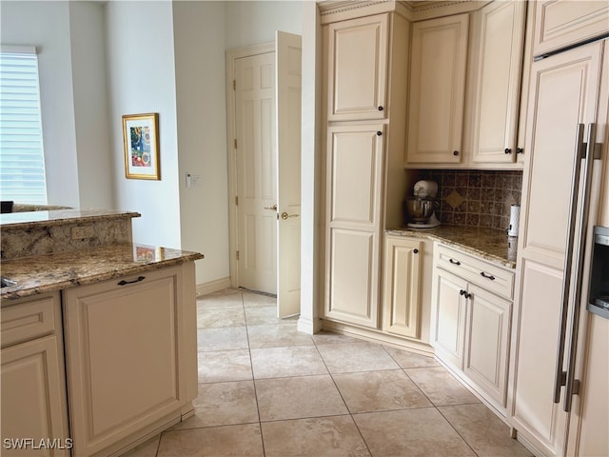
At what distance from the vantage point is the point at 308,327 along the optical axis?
3557 mm

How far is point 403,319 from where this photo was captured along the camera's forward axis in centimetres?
320

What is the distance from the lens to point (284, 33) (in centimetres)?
352

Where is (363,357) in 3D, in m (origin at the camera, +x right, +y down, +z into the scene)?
(0.43, 0.92, 3.14)

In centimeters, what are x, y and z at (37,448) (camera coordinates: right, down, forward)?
(-101, 84, 166)

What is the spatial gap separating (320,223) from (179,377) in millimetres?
1646

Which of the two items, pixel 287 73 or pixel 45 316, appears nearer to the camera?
pixel 45 316

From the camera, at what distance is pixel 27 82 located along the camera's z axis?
4.75m

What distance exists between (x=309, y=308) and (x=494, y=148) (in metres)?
1.81

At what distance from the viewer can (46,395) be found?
5.53 feet

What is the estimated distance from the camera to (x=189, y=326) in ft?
7.42

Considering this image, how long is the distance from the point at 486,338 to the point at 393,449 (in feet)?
2.65

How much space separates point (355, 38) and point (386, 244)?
4.89 feet

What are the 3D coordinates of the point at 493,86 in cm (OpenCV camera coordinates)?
(119, -90, 276)

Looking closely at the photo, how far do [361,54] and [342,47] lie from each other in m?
0.17

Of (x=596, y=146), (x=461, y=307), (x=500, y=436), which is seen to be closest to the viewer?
(x=596, y=146)

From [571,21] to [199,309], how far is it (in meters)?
3.52

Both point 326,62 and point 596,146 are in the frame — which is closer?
point 596,146

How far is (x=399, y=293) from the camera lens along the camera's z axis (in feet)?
10.5

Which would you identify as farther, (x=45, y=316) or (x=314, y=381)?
(x=314, y=381)

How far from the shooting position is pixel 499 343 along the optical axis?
2336 mm

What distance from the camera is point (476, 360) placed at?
2.55 meters

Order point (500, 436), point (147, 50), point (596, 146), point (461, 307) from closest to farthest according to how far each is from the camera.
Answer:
point (596, 146) < point (500, 436) < point (461, 307) < point (147, 50)
